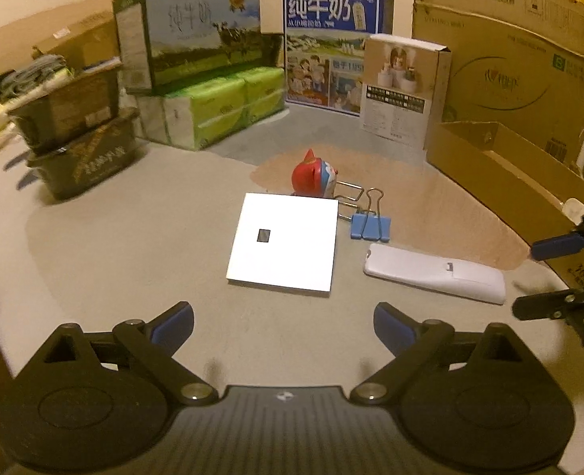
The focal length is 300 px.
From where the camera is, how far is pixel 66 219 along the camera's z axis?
0.321 meters

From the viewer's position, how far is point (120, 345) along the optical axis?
3.09 inches

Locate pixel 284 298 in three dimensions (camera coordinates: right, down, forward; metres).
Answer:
(-0.006, 0.050, 0.243)

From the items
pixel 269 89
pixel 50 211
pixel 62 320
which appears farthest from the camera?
pixel 269 89

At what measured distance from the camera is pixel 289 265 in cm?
24.7

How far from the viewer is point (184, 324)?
120 millimetres

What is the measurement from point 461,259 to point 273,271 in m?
0.195

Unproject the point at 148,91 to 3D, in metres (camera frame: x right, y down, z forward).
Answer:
(-0.238, -0.243, 0.413)

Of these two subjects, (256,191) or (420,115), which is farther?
(420,115)

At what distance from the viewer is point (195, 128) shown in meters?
0.427

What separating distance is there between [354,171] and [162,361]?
38.0 centimetres

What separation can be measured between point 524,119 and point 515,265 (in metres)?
0.375

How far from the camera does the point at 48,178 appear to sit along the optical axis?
326 millimetres

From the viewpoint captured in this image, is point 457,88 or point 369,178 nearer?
point 369,178

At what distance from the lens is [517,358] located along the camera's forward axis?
2.47 inches

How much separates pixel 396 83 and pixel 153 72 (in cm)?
39.9

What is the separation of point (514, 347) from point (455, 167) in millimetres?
384

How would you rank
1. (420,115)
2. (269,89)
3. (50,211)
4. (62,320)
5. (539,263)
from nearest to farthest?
(62,320) → (539,263) → (50,211) → (420,115) → (269,89)

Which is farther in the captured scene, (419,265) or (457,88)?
(457,88)

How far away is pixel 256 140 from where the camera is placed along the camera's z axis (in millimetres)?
484

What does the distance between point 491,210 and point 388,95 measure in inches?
10.21

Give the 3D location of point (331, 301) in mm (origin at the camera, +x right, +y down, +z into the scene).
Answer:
(33, 52, 240)

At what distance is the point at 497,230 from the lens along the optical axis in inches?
12.23
